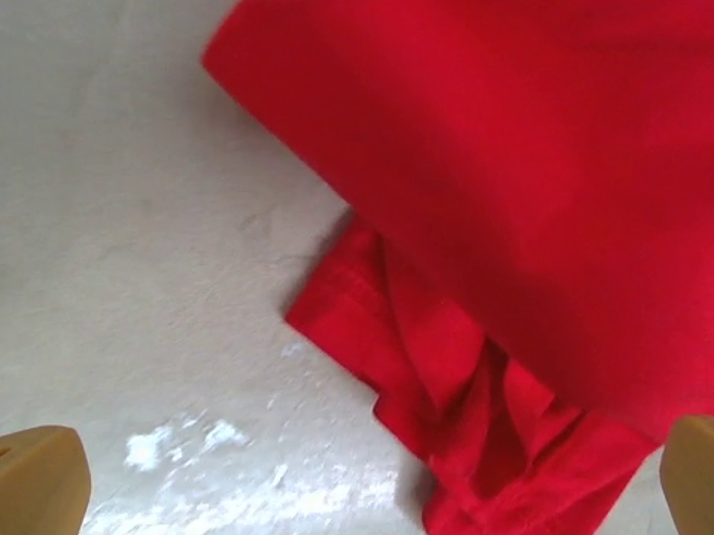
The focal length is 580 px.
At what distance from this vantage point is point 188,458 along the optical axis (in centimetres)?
15.2

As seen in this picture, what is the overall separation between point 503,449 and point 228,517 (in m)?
0.081

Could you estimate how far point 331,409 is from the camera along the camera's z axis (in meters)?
0.168

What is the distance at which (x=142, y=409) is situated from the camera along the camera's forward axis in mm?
145

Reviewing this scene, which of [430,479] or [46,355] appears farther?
[430,479]

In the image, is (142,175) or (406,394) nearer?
(142,175)

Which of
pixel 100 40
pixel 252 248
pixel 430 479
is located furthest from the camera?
pixel 430 479

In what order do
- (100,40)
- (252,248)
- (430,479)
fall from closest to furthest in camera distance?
1. (100,40)
2. (252,248)
3. (430,479)

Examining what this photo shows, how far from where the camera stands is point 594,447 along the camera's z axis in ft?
0.654

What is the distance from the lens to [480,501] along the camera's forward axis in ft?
0.582

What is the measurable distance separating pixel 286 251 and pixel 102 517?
79 mm

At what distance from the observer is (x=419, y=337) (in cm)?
15.8

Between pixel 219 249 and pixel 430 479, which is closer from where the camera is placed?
pixel 219 249

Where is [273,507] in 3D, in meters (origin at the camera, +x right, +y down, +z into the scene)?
(-0.023, 0.066, 0.164)

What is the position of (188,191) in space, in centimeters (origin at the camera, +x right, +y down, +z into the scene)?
(-4.1, -1.9, 14.3)

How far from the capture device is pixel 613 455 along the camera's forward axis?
0.669 feet

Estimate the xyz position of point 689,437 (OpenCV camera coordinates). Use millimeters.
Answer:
(50, 26, 88)

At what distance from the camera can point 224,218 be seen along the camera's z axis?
148 millimetres

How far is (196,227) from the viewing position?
0.145 m

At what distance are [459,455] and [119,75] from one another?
0.134 metres

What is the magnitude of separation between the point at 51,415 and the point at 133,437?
20mm

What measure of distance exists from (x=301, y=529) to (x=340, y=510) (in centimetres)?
1.2

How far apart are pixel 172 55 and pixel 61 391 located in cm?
8.3
